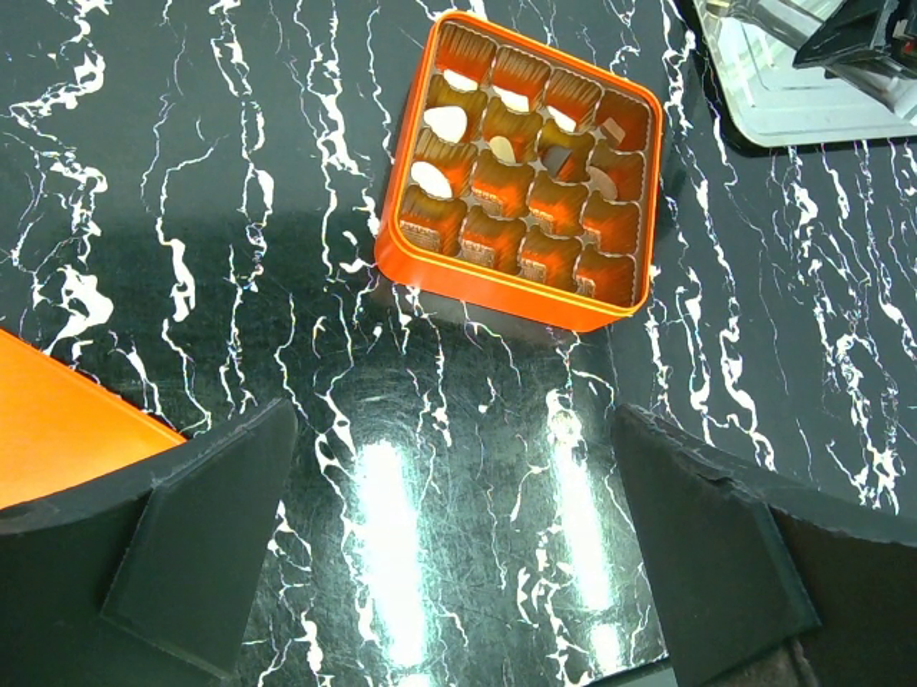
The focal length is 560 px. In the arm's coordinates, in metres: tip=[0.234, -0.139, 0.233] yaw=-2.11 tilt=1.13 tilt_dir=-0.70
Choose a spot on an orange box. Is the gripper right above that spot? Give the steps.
Orange box: pixel (552, 110)
Going straight down, the gripper lands at: (343, 455)
Offset right in the image ≈ 0.140 m
Offset up in the image ≈ 0.265 m
Image right, in the arm's axes = (cos(yaw), sin(yaw)) = (cos(-2.11), sin(-2.11)) = (-0.513, -0.858)
Image up, in the arm's axes = (-sin(yaw), cos(yaw)) = (0.858, -0.513)
Move = offset right × image right + offset up × image up = 0.140 × (-0.513, -0.858) + 0.265 × (0.858, -0.513) = (0.156, -0.256) m
Goal = tip + move = (0.234, -0.139) + (0.156, -0.256) = (0.390, -0.395) m
Distance to move = √(0.156² + (-0.256)²) = 0.300 m
Lined up (within 0.02 m)? 0.300 ≥ 0.02, so no
